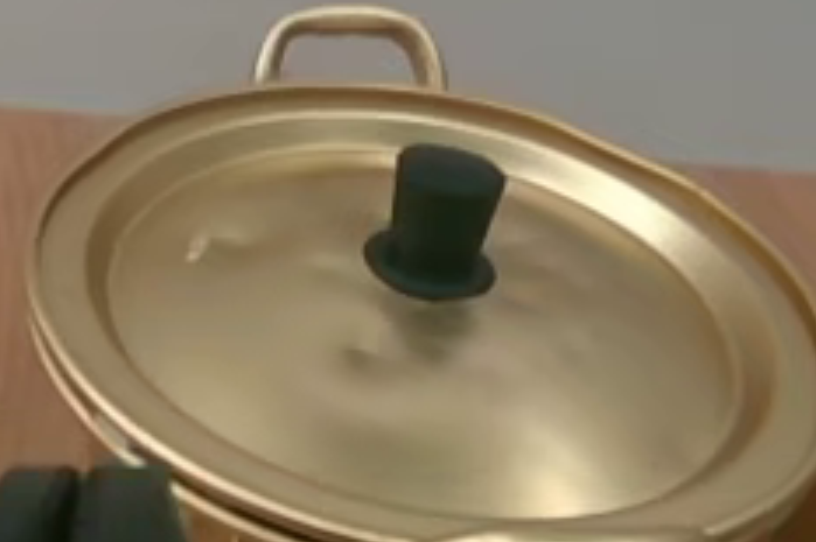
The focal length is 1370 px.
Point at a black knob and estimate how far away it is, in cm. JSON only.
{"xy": [436, 218], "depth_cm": 27.3}
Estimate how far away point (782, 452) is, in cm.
25.1
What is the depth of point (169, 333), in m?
0.268
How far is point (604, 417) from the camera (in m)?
0.255
